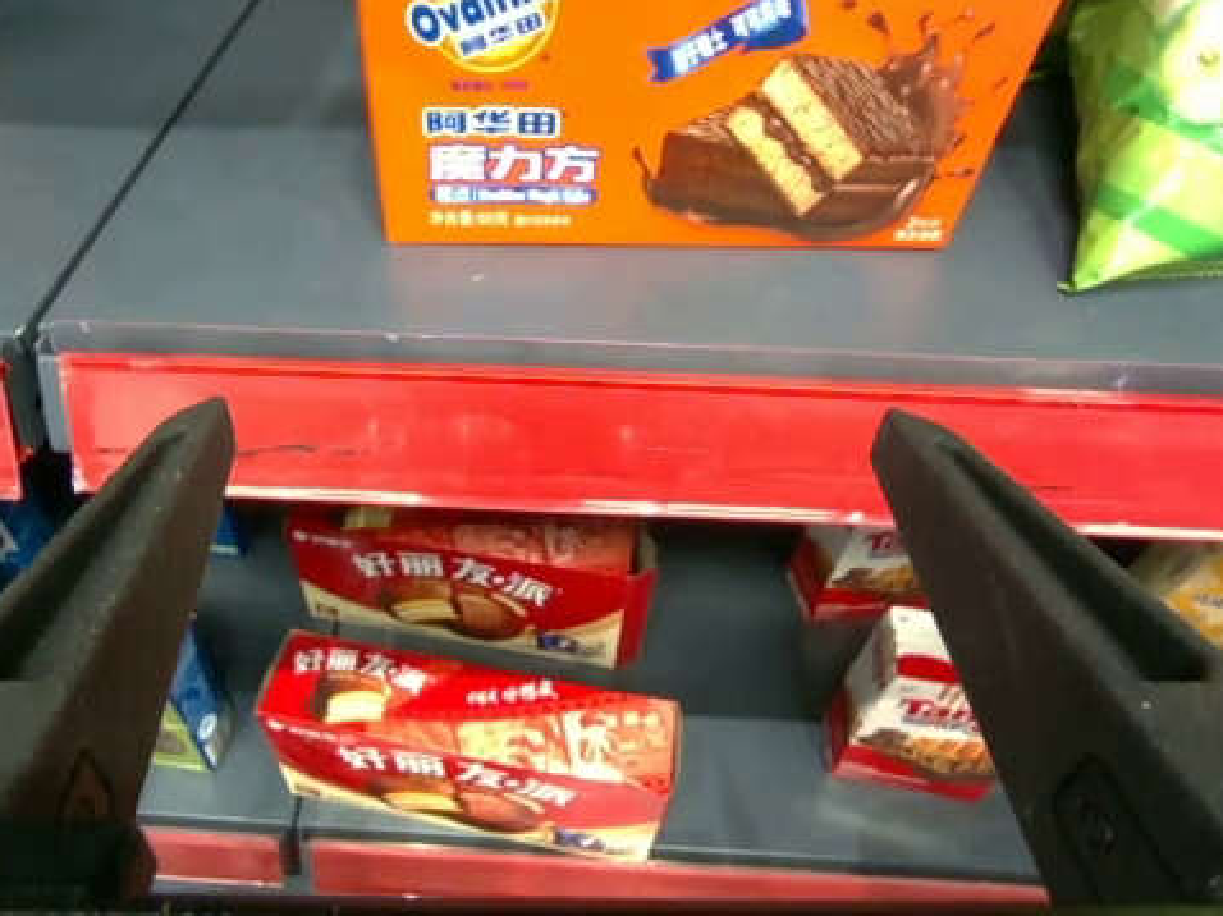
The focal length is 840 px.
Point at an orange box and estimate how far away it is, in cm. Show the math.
Pixel: (710, 111)
Opposite edges: (369, 122), (1001, 122)
Span in the image = 1001 - 369 = 632 px
Actual span ~ 17.8 cm
Depth = focal length * actual span / span in the image = 840 * 17.8 / 632 = 23.7 cm
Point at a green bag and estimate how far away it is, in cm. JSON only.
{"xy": [1208, 136], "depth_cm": 23.4}
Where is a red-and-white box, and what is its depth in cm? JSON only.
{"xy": [914, 697], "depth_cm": 49.6}
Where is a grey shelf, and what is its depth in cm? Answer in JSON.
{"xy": [198, 254], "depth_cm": 26.6}
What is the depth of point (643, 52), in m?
0.223
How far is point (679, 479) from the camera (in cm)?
24.1
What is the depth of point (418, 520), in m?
0.577
